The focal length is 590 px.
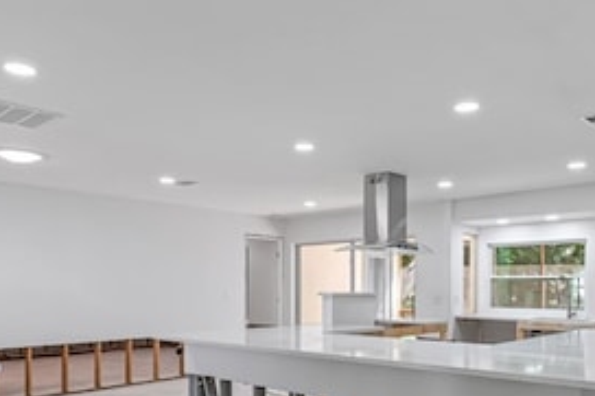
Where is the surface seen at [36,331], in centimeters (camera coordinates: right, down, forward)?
(-311, 163, 697)

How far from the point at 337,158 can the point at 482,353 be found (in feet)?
8.20

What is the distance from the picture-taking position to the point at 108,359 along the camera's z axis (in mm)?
9571

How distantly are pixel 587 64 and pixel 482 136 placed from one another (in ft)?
4.95

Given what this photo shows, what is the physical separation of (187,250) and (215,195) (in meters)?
1.38

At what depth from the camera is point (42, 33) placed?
2907mm

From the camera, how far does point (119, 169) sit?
6.10 m

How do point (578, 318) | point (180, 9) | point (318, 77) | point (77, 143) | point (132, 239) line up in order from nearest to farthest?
point (180, 9)
point (318, 77)
point (77, 143)
point (578, 318)
point (132, 239)

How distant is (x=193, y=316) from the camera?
342 inches

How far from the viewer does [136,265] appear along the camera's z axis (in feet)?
26.6

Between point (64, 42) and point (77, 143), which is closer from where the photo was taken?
point (64, 42)

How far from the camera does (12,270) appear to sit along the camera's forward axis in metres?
6.87

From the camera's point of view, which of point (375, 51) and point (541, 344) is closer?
point (375, 51)

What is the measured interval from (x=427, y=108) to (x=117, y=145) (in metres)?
2.62

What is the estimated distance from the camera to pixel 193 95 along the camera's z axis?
12.3 ft

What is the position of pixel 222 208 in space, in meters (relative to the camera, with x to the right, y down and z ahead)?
(-1.13, 0.22, 8.99)

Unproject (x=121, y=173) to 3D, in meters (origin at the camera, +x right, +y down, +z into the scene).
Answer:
(-1.83, -0.20, 6.33)

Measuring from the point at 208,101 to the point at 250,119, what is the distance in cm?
45

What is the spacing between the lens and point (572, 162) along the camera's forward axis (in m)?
5.52

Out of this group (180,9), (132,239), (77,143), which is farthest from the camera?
(132,239)

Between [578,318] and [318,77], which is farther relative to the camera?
[578,318]

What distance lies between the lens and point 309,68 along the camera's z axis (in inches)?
129

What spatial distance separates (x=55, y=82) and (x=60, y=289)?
4.41m
